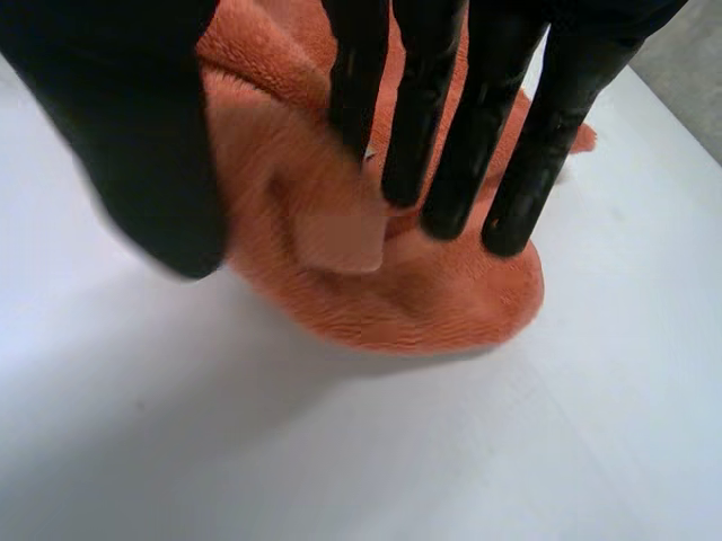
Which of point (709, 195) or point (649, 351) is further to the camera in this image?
point (709, 195)

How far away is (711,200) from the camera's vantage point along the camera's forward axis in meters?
0.50

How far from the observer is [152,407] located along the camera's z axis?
158 millimetres

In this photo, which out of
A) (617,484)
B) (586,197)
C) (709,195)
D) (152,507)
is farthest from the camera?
(709,195)

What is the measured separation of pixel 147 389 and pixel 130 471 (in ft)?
0.09

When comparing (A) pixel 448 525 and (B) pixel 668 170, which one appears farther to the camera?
(B) pixel 668 170

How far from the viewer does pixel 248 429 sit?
0.546ft

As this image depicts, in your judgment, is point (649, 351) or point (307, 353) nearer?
point (307, 353)

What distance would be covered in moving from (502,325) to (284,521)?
0.14 metres

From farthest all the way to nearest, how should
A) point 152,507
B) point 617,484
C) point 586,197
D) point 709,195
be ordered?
1. point 709,195
2. point 586,197
3. point 617,484
4. point 152,507

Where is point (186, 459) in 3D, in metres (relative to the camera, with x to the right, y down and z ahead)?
(-0.060, 0.067, 0.154)

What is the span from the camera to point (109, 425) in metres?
0.15

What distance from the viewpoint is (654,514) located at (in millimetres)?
224

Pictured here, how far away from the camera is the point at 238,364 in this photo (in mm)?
177

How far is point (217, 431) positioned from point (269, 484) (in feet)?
0.09

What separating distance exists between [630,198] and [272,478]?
1.288ft

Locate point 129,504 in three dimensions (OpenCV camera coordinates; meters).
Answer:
(-0.074, 0.077, 0.143)

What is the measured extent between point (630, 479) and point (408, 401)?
0.13 m

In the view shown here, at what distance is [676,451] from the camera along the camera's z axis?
10.03 inches

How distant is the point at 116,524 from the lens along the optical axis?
5.45 inches

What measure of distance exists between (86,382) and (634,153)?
0.52 m

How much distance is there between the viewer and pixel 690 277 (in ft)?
1.23

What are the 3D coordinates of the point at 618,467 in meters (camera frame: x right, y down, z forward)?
(0.137, 0.105, 0.231)
